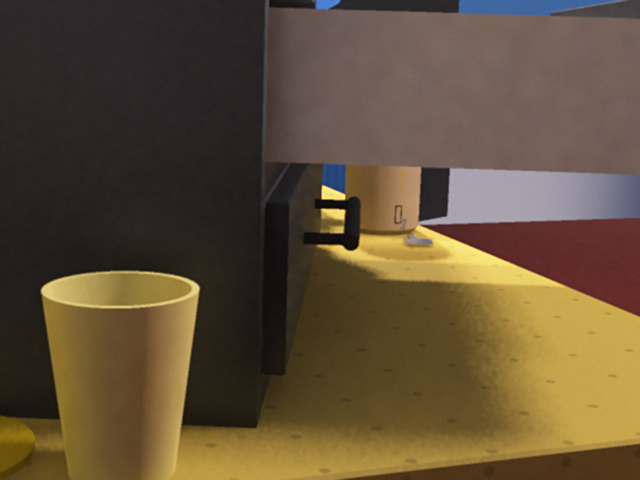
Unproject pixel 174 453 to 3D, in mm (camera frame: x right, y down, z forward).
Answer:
(-63, 92, 446)

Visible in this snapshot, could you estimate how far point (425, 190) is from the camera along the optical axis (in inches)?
231.85

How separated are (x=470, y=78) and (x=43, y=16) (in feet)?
0.663

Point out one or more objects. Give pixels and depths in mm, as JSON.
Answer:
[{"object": "key", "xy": [417, 242], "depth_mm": 976}]

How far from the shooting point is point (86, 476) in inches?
16.98

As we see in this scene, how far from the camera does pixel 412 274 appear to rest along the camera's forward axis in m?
0.855

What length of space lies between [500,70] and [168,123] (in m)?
0.160

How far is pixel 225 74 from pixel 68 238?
0.357ft

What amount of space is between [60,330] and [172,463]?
79 mm

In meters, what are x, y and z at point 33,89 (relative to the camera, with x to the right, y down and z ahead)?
(-0.133, -0.070, 0.479)

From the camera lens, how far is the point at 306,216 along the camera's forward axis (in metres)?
0.678

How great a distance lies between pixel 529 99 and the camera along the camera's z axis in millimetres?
497

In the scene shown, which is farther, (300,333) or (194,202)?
(300,333)

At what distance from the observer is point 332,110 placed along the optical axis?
0.503m

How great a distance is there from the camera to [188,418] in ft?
1.658

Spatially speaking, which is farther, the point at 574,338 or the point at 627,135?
the point at 574,338

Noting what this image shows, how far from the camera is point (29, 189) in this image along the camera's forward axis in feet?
1.599

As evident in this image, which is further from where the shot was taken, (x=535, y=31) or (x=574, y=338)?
(x=574, y=338)
